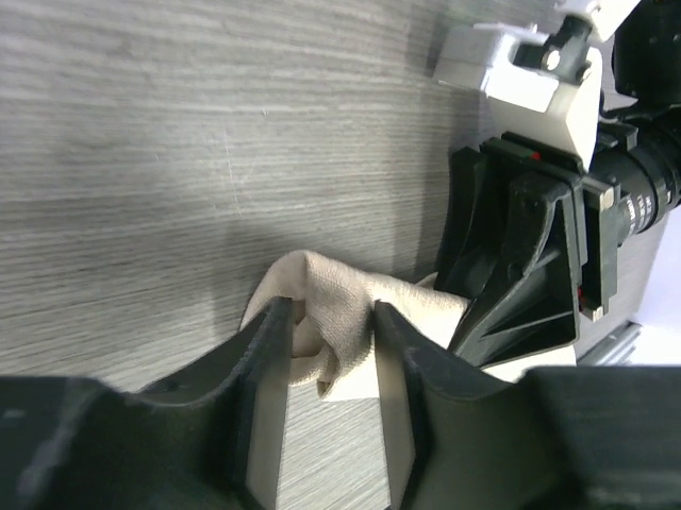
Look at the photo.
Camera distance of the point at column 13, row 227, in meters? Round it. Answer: approximately 0.11 m
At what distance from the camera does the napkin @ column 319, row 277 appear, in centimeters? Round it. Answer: approximately 16 cm
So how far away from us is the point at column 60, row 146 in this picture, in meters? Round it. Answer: approximately 0.11 m
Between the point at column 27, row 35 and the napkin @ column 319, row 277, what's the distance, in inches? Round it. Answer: approximately 4 in
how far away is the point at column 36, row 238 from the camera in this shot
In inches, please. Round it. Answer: approximately 5 in
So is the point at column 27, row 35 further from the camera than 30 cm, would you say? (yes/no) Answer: no
